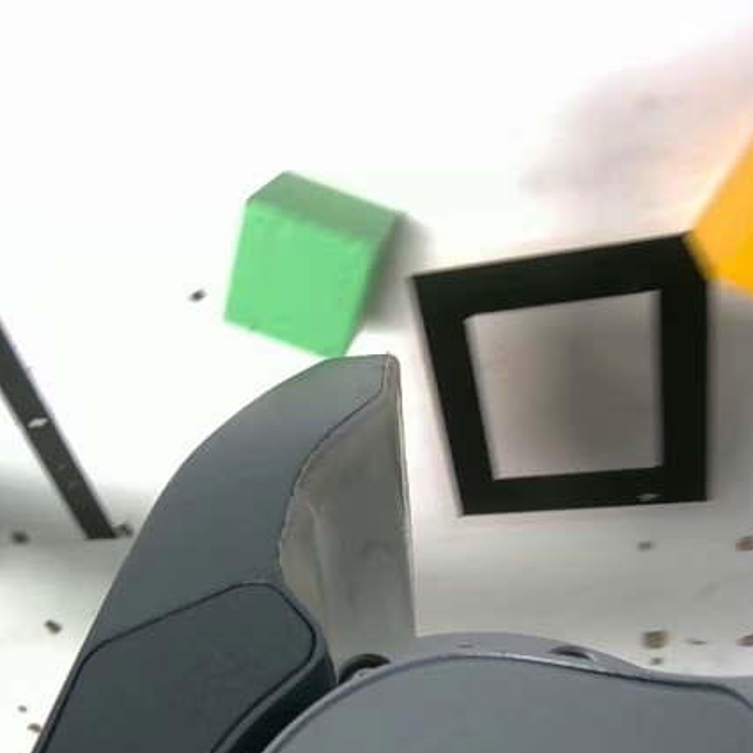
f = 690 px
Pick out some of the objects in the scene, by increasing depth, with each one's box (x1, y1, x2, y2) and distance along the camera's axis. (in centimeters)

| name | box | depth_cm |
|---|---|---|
| green cube | [225, 172, 400, 356] | 19.7 |
| black square frame | [413, 234, 709, 514] | 23.9 |

